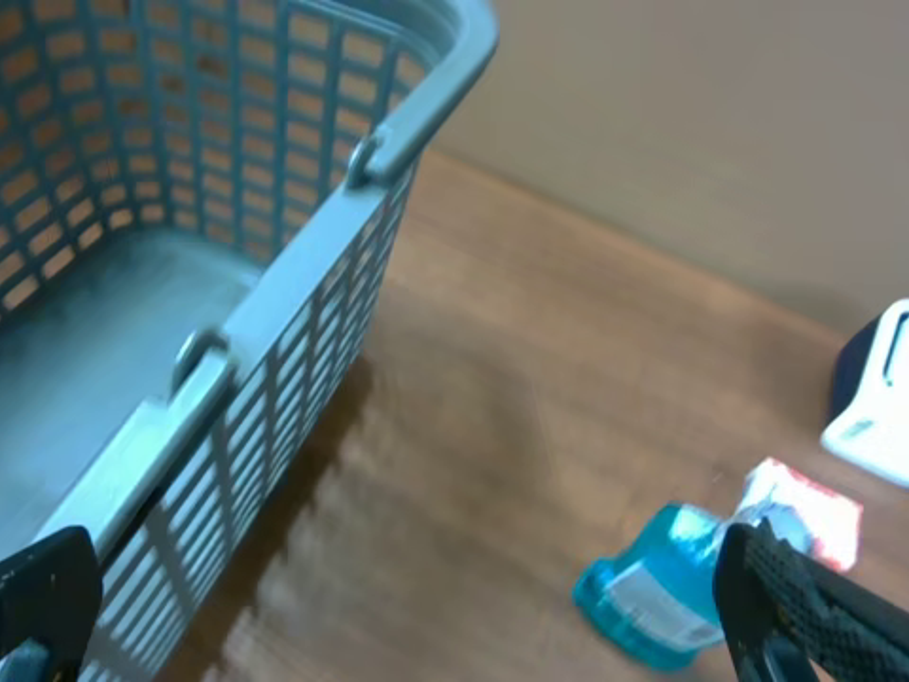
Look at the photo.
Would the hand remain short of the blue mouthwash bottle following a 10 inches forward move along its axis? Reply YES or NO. NO.
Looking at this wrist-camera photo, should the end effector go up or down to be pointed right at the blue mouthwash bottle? Down.
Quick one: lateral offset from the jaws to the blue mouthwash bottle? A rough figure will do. 5 inches to the right.
